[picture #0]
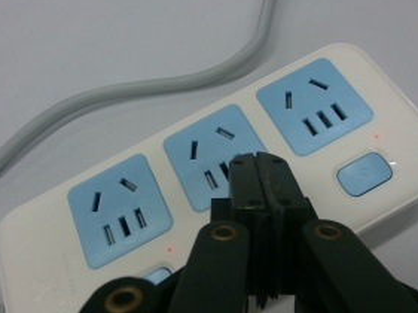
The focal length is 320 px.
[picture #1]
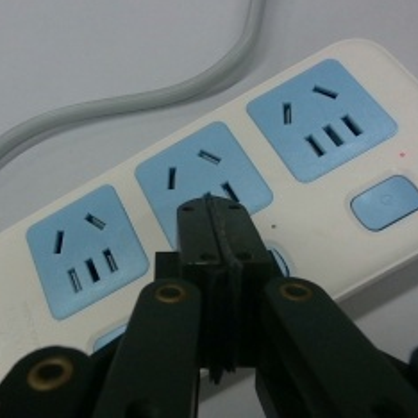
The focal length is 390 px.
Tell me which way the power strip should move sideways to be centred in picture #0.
right
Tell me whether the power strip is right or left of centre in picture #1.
right
